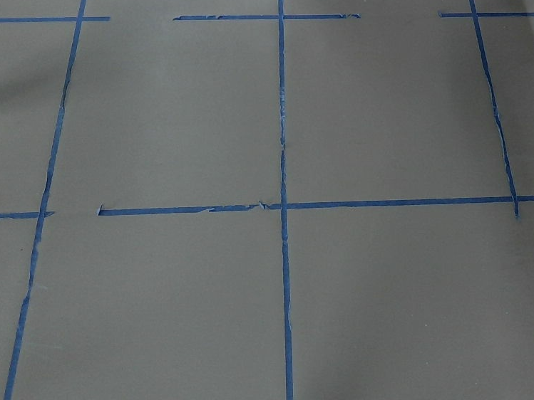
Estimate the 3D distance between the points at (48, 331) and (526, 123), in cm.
87.5
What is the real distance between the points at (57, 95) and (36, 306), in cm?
37.2
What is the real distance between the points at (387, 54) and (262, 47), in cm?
24.6
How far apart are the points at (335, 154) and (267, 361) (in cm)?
35.5
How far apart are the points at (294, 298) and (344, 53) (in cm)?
47.4
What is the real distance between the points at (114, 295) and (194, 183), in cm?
21.1
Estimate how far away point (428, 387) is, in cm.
73.0
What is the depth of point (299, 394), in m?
0.72
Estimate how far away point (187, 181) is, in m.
0.84
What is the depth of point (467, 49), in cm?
98.4
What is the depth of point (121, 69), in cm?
92.8
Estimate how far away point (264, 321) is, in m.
0.76
